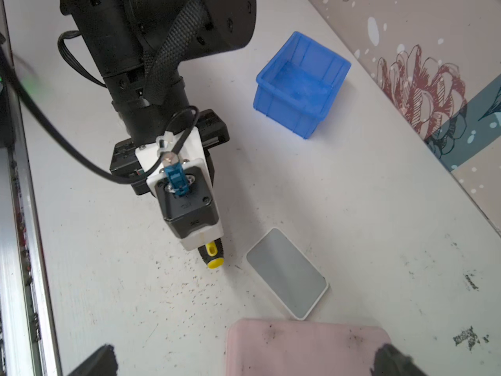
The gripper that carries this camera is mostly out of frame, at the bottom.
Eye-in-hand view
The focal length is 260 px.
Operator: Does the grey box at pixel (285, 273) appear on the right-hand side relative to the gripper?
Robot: yes
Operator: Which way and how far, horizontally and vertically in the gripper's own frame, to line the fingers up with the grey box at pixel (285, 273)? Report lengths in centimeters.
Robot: right by 4.8 centimeters; down by 13.3 centimeters
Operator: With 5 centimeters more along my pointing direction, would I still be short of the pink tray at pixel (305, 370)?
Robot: yes
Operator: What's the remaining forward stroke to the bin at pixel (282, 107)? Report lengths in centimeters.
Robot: approximately 42.6 centimeters
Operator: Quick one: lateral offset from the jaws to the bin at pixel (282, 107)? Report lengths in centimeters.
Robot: right by 5.9 centimeters
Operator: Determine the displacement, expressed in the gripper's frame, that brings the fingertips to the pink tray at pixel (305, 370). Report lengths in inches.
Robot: right by 2.4 inches; down by 7.3 inches; forward by 4.7 inches
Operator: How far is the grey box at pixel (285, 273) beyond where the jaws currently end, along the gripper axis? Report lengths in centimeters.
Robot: approximately 20.7 centimeters
